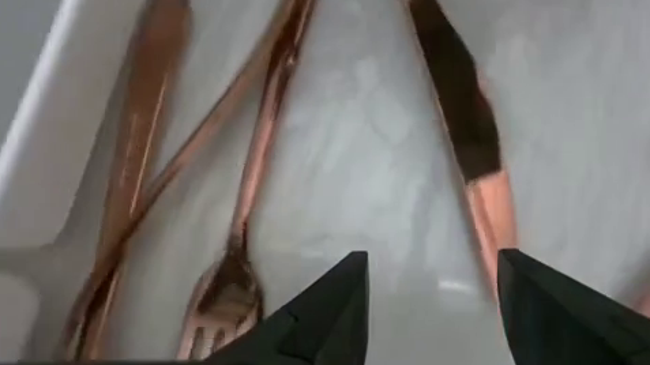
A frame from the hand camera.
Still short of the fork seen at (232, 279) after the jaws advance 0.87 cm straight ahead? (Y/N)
Y
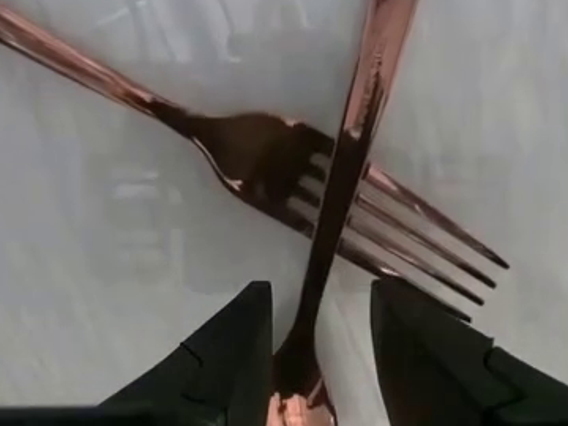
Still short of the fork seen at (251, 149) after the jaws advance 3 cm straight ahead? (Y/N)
N
